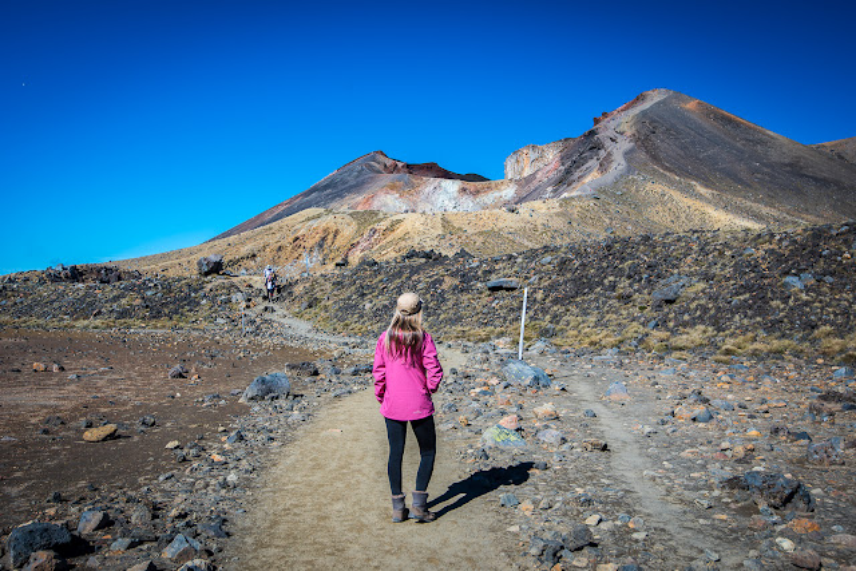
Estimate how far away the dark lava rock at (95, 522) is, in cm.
458.2
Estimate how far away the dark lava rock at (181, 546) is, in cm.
418.0
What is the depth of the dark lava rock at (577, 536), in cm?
427.3
